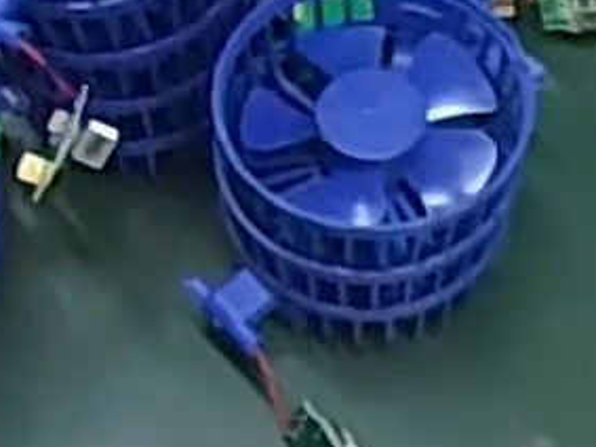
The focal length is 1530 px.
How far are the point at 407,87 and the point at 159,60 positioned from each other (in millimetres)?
72

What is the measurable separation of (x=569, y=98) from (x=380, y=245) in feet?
0.41

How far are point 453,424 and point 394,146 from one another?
0.302ft

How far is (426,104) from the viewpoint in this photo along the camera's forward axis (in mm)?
442

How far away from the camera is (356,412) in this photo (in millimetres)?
468

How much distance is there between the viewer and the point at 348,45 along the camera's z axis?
45.8 cm

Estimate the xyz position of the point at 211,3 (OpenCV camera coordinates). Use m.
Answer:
(-0.025, -0.064, 0.443)

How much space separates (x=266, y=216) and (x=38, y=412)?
0.10 metres

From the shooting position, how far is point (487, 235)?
434 millimetres

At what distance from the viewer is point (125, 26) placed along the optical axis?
1.406ft

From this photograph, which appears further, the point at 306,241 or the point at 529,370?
the point at 529,370

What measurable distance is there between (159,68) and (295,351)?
98 mm

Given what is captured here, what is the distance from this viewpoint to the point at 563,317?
1.584ft

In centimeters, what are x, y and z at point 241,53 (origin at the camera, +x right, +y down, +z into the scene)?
(-1.7, -5.0, 44.8)

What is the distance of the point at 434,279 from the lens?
0.45 meters

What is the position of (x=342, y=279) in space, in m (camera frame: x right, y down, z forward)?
(0.012, 0.016, 0.430)

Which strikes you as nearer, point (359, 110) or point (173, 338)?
point (359, 110)

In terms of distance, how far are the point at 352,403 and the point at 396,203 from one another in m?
0.07

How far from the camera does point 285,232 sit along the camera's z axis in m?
0.43

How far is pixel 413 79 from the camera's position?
44.7 cm
